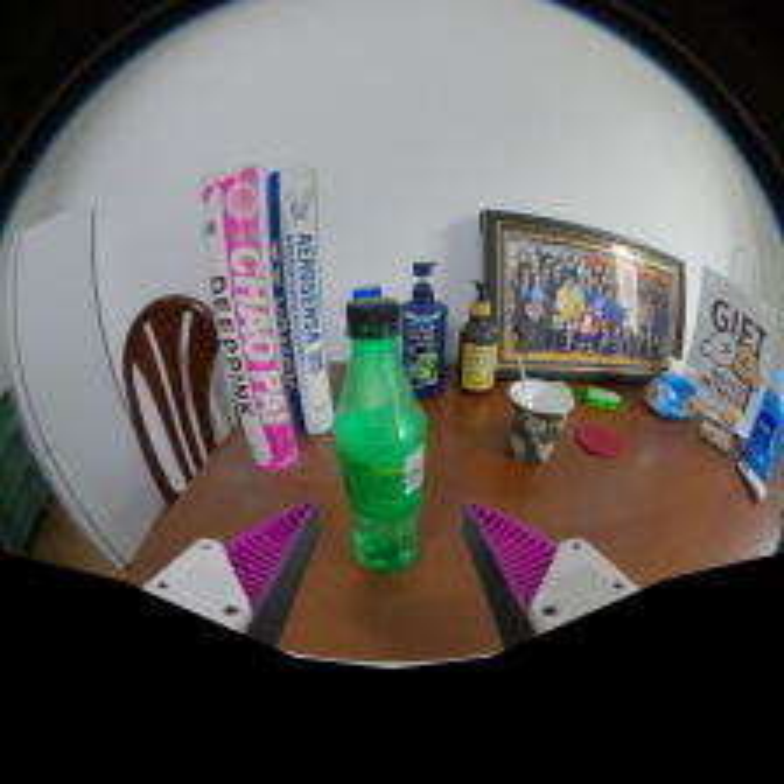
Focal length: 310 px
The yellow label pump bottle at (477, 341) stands 16.4 centimetres high.
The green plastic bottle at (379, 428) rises 24.5 centimetres from the table.
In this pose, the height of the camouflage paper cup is 9.1 centimetres.
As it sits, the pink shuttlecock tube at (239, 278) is 37.5 centimetres tall.
